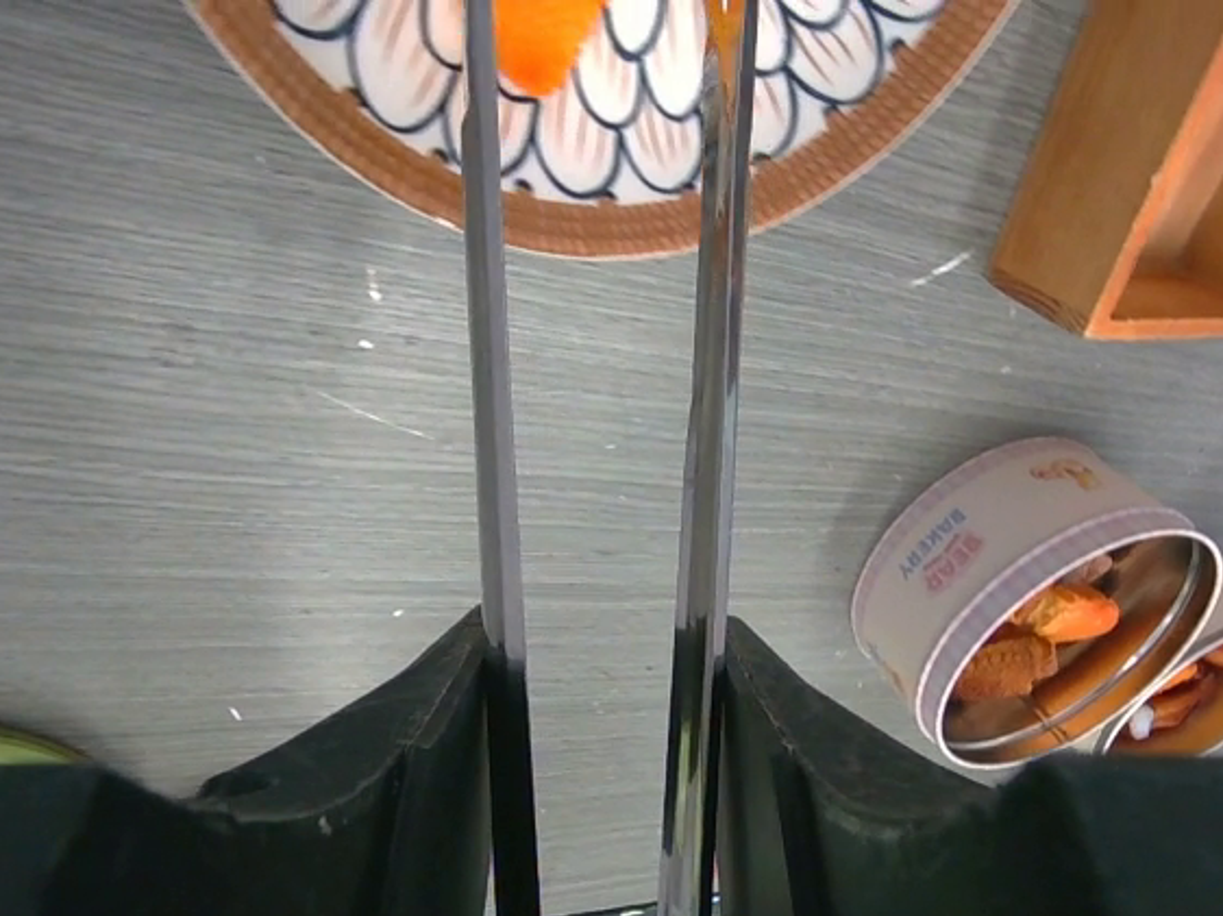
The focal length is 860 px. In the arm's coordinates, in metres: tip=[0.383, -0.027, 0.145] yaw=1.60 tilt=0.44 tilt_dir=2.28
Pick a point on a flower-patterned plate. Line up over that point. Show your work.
Flower-patterned plate: at (601, 125)
Spot straight below the gripper: (457, 343)
Error right in the picture ≈ 0.038 m
Error up in the picture ≈ 0.061 m
Picture right, in the arm's axes = (cos(yaw), sin(yaw)) = (cos(1.60), sin(1.60)) = (-0.029, 1.000)
Picture up, in the arm's axes = (-sin(yaw), cos(yaw)) = (-1.000, -0.029)
Move = error right × picture right + error up × picture up = 0.038 × (-0.029, 1.000) + 0.061 × (-1.000, -0.029) = (-0.062, 0.036) m
Target = tip + move = (0.383, -0.027) + (-0.062, 0.036) = (0.321, 0.009) m
Distance to move = √((-0.062)² + 0.036²) = 0.072 m
Lined up to begin with (within 0.02 m)? 0.072 ≥ 0.02, so no
